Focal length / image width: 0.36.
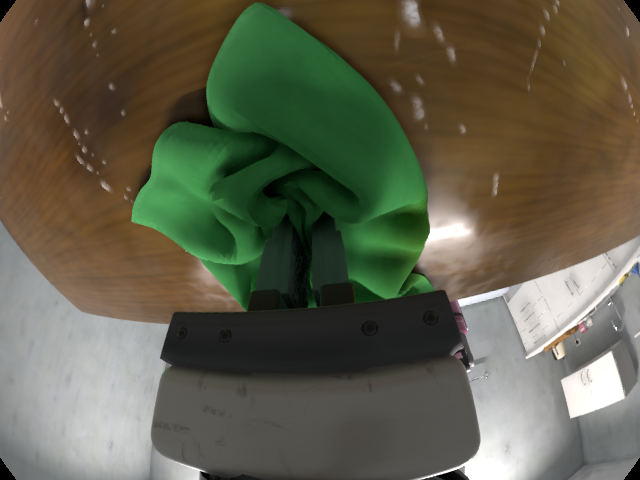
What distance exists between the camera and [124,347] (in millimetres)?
1717

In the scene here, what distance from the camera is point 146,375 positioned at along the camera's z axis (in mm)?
1897

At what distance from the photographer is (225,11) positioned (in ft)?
0.18

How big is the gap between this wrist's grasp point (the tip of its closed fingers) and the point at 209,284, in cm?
10.7

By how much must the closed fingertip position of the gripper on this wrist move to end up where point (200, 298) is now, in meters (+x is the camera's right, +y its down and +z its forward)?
(-0.107, 0.059, 0.063)

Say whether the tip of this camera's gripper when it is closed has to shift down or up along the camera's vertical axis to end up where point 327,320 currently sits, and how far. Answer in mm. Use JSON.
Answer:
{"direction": "down", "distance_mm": 27}

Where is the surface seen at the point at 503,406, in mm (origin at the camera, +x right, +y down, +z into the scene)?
(1866, 1693, 1405)

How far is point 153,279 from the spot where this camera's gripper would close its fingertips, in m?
0.16

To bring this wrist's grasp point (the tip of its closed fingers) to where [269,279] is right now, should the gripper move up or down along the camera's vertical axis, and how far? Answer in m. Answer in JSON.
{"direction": "down", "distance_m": 0.019}

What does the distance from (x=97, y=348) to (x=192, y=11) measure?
2.75m

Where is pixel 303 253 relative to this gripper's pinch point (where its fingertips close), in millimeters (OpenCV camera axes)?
(-3, 11, -7)

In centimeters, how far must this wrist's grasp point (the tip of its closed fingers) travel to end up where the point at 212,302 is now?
13.3

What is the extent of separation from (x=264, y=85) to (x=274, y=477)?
114mm

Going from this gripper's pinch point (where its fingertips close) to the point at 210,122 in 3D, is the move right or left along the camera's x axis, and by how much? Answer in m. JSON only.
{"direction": "left", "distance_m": 0.045}

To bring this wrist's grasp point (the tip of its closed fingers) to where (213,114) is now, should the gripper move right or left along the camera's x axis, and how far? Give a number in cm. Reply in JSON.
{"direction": "left", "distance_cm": 3.8}

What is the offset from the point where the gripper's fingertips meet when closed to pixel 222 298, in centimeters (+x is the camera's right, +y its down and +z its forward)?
(-8.2, 5.7, 6.2)

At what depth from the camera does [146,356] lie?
6.577 ft

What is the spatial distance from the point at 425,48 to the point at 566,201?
0.606 feet

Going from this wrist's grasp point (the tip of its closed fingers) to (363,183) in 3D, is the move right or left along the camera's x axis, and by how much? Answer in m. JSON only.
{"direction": "right", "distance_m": 0.018}

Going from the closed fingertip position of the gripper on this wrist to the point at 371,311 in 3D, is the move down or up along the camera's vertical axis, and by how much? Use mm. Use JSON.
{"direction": "down", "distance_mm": 24}
